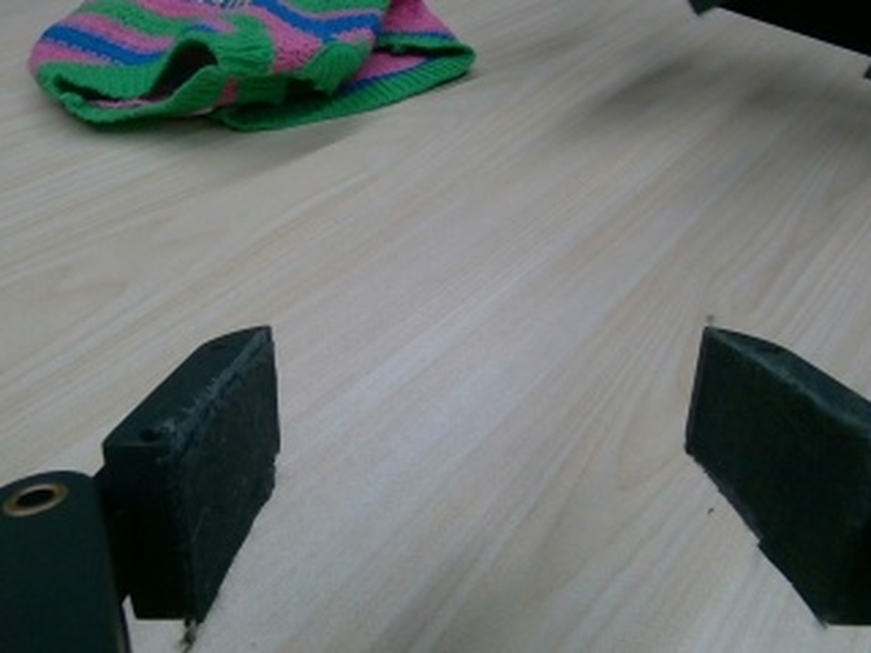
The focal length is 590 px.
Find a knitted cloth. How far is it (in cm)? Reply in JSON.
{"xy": [270, 63], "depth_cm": 25.1}
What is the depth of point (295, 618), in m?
0.139
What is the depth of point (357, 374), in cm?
18.8
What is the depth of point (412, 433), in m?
0.175
